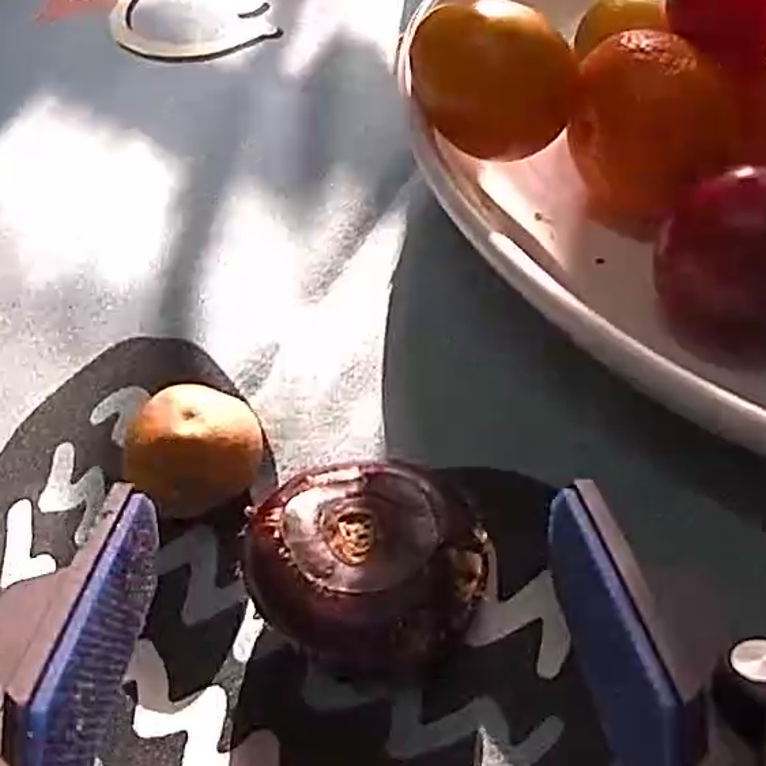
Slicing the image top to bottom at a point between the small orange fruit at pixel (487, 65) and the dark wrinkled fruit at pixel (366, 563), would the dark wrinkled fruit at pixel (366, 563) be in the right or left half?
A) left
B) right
A
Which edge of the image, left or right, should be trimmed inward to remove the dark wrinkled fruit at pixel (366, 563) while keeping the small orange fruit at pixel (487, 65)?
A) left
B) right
A
